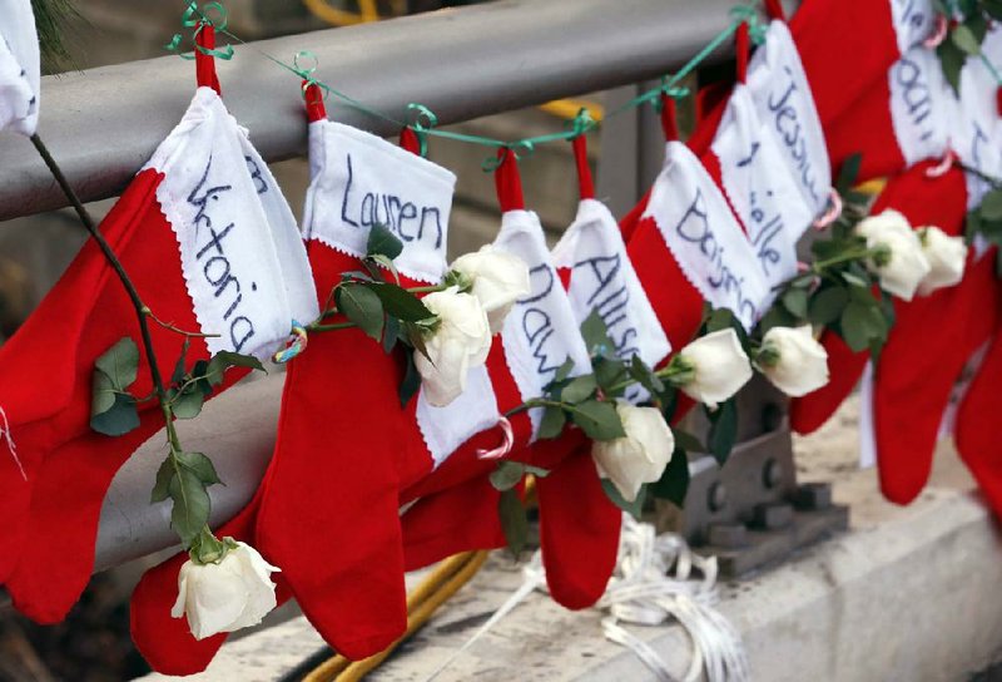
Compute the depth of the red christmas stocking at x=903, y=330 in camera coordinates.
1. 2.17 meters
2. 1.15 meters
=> 1
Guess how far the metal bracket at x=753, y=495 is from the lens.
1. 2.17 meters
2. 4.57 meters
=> 1
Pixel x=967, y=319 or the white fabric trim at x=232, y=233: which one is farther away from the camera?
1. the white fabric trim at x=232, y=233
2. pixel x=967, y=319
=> 2
